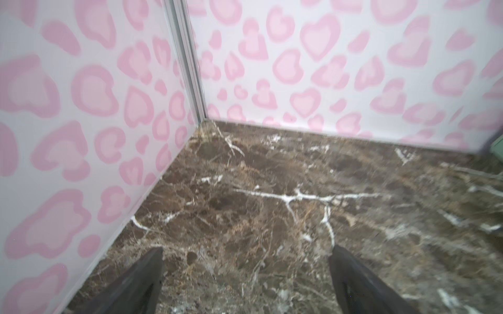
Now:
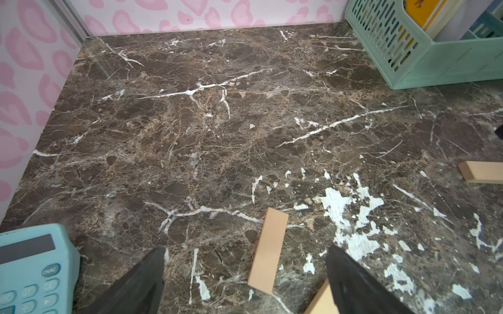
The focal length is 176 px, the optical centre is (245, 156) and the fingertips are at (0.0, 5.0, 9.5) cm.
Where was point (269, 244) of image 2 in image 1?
out of view
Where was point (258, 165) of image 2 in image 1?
out of view
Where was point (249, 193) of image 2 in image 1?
out of view
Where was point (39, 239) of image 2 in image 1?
out of view
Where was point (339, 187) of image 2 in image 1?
out of view
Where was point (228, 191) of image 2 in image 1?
out of view
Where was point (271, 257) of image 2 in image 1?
out of view
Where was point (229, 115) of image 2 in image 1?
[333, 247]
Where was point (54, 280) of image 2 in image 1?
out of view
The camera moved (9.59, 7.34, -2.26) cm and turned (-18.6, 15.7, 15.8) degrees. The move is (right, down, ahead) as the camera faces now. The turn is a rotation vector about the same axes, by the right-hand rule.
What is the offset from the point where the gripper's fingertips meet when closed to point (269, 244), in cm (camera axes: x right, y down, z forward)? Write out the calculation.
Match in image 1: out of view, so can't triangulate
Depth ~ 22.0 cm
Right of the camera ~ 3.0 cm
Down from the camera ~ 10.3 cm
Offset = (right, down, depth) - fingertips = (3.0, 10.3, 22.0) - (0.0, 5.0, 9.5) = (3.0, 5.3, 12.5) cm
Is that point where the fingertips would close? no
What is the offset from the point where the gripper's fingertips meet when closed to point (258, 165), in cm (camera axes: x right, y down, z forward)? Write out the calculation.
Match in image 1: out of view, so can't triangulate
Depth ~ 28.1 cm
Right of the camera ~ 2.0 cm
Down from the camera ~ 1.3 cm
Offset = (right, down, depth) - fingertips = (2.0, 1.3, 28.1) - (0.0, 5.0, 9.5) = (2.0, -3.7, 18.6) cm
Is that point where the fingertips would close? no
